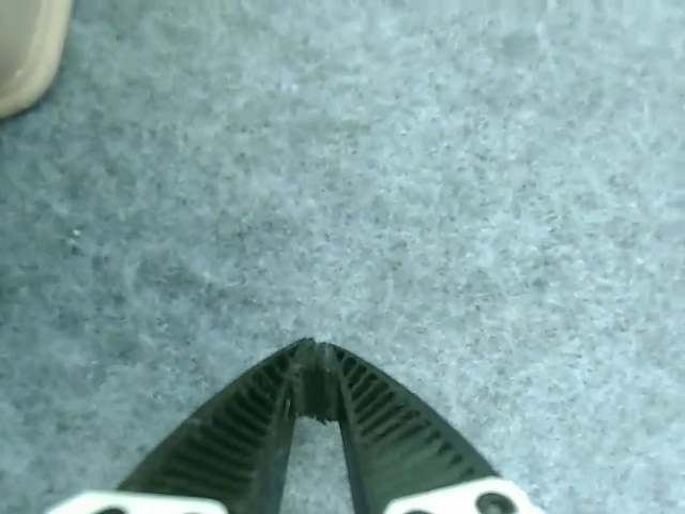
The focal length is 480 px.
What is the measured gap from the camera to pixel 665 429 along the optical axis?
0.14 m

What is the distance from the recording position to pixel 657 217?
14.8 centimetres

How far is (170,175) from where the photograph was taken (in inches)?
5.15

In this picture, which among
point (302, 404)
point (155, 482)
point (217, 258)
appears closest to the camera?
point (155, 482)

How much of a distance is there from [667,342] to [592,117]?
72mm

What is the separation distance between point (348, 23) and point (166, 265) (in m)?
0.09

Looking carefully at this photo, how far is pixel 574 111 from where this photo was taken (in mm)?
146

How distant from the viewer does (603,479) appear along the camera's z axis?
141 millimetres

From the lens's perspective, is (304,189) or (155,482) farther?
(304,189)

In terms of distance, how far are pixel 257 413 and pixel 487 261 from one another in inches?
3.12

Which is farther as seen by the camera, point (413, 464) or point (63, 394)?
point (63, 394)

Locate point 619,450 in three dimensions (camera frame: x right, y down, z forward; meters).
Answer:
(0.079, 0.057, 0.143)

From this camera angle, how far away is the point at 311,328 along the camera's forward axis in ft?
0.44

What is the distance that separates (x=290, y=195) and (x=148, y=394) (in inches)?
2.56

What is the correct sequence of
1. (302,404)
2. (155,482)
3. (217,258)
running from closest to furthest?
(155,482), (302,404), (217,258)

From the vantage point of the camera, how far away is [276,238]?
133 millimetres

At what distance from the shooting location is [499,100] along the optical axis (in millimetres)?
143

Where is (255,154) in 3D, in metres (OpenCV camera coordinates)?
(-0.027, -0.029, 0.134)

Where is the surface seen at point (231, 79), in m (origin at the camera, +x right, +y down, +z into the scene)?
(-0.033, -0.049, 0.134)

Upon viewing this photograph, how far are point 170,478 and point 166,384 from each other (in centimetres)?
5.2

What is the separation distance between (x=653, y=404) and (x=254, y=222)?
5.10 inches

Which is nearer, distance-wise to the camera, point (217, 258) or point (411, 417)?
point (411, 417)

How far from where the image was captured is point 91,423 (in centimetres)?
12.5
